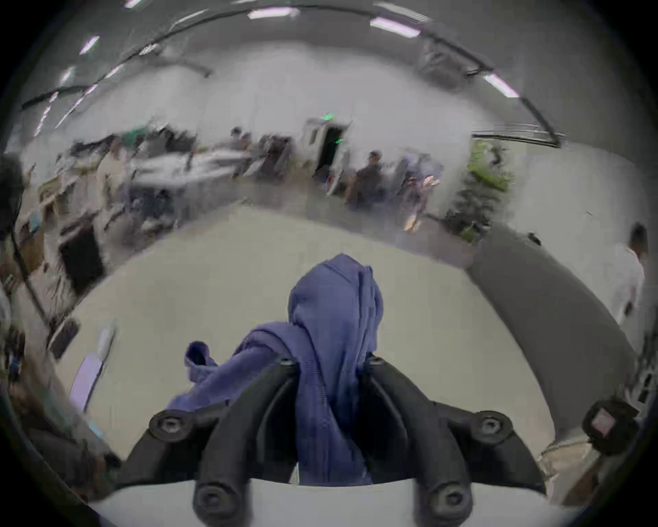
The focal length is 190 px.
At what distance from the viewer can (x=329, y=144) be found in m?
5.877

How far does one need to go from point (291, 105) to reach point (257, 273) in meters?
7.188

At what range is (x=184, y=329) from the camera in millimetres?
460

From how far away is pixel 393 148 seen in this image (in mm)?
5817

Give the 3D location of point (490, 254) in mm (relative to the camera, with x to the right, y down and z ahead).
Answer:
(1171, -73, 1109)

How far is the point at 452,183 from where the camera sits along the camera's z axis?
6132 millimetres

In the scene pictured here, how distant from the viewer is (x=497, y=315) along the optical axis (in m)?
0.926

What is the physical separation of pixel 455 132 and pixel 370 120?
3320 mm

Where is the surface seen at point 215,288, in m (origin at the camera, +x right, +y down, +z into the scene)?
(-0.427, 0.089, 0.650)

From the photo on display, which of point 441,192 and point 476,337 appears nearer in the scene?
point 476,337

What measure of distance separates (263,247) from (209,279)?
1.237 ft

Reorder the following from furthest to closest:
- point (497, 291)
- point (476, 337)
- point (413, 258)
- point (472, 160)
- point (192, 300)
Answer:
point (472, 160), point (413, 258), point (497, 291), point (476, 337), point (192, 300)

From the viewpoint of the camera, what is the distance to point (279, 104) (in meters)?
5.210

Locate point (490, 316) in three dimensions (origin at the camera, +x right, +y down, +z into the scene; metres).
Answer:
(1.057, 0.342, 0.970)

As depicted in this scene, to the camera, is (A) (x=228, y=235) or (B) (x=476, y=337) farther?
(A) (x=228, y=235)

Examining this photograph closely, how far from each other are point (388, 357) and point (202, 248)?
0.953 meters

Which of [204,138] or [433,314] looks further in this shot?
[204,138]

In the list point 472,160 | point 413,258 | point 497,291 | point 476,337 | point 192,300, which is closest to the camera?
point 192,300

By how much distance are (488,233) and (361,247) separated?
1018 millimetres

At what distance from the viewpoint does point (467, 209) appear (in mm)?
5570

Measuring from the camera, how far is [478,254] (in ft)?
4.053

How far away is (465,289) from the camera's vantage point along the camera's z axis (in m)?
1.239

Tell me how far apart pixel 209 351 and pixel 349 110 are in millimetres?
7362
